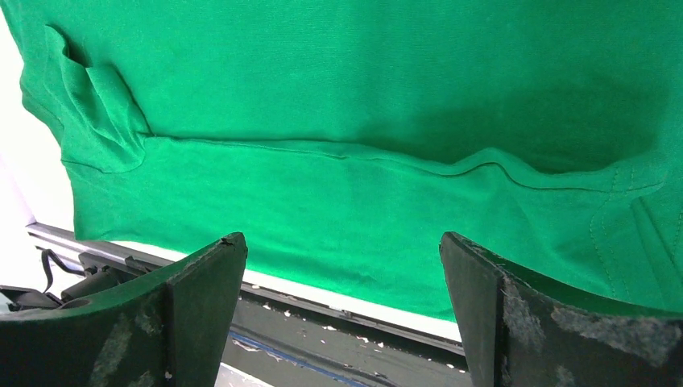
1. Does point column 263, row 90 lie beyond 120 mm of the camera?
Yes.
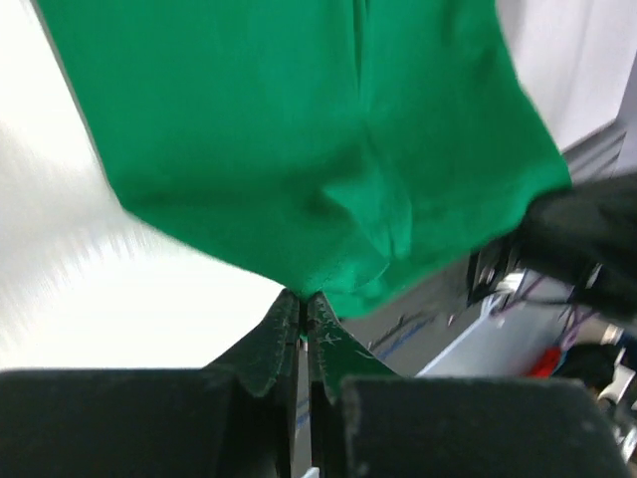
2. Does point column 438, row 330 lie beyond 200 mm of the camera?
Yes.
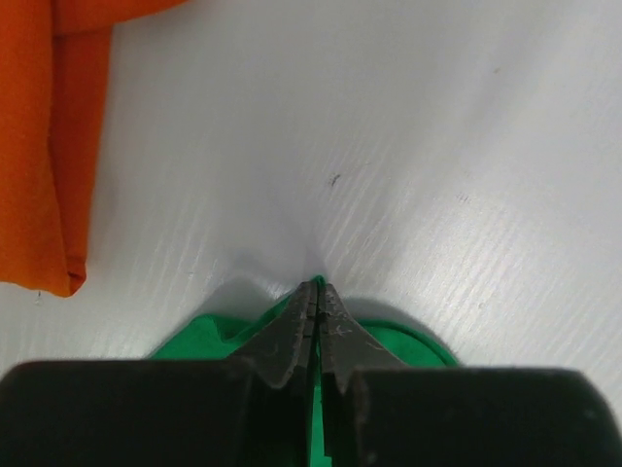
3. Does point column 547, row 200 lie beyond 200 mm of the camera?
No.
